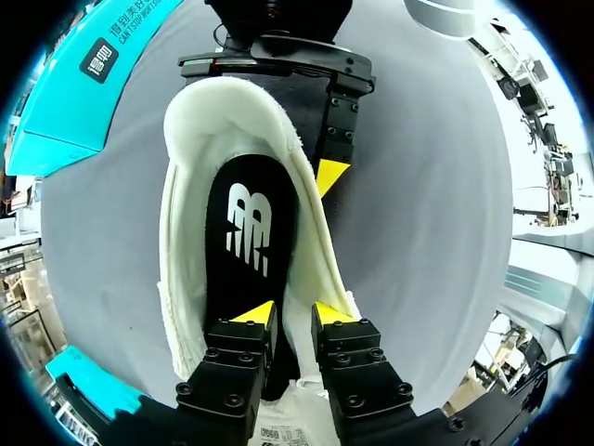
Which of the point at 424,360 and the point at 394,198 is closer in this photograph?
the point at 394,198

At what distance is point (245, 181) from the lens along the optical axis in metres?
0.120

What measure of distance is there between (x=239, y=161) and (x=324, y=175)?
0.180 feet

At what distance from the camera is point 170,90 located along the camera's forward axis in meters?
0.142

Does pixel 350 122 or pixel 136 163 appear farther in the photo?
pixel 136 163

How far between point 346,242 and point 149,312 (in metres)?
0.225

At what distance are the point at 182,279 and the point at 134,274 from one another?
136mm

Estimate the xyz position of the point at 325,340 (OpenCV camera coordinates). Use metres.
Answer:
(0.013, 0.048, 0.073)

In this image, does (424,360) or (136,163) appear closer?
(136,163)

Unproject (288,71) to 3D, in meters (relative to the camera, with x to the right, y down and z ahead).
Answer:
(-0.005, -0.107, 0.102)

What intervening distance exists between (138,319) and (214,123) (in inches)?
9.40

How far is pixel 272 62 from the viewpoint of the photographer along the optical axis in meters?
0.090

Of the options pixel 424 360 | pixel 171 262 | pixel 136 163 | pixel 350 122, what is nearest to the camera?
pixel 171 262

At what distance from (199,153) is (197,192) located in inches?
0.92

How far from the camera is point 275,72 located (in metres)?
0.106

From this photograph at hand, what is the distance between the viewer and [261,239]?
12.8 centimetres

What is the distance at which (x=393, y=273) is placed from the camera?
0.570ft

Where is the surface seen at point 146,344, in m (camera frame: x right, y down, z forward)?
(-0.193, 0.151, 0.164)

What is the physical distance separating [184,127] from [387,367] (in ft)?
0.395

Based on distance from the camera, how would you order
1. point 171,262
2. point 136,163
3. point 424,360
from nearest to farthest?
point 171,262 < point 136,163 < point 424,360

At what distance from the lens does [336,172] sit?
0.122 m

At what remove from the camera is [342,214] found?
16.5 cm

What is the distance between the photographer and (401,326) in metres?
0.181
